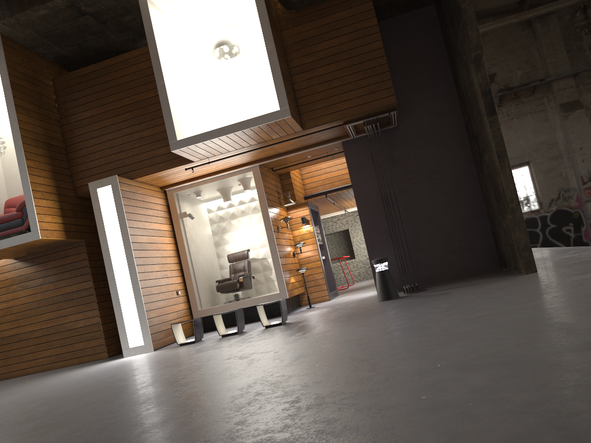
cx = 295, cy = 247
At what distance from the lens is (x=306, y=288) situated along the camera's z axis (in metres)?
10.5

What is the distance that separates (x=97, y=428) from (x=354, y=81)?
22.2ft

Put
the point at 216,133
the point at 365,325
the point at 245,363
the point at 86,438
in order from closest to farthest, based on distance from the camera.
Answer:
the point at 86,438
the point at 245,363
the point at 365,325
the point at 216,133

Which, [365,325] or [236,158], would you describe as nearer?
[365,325]

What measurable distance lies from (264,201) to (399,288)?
3.08 meters

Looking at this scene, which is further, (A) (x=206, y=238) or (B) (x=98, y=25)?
(A) (x=206, y=238)

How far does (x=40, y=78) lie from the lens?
9.31 m

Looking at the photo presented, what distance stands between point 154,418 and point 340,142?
7.63 meters

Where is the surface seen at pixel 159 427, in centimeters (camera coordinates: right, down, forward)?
(-81, 107, 304)

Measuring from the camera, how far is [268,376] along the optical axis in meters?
3.91

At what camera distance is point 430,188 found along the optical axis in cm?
950

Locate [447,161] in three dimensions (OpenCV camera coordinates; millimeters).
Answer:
(2799, -1586, 9444)

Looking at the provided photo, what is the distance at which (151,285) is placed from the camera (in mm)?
9060

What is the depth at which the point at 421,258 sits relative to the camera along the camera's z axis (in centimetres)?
953

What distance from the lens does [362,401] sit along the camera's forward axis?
261 centimetres

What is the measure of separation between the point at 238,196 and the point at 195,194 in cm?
131

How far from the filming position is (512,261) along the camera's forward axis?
8.02m

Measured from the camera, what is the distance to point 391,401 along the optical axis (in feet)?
8.14

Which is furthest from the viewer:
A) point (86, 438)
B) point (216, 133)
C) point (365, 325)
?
point (216, 133)

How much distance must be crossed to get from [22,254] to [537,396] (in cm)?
960

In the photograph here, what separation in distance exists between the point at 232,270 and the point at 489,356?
8895 mm

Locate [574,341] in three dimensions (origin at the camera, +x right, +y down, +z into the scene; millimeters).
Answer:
(1549, 526, 2837)

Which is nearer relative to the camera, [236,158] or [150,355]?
[150,355]
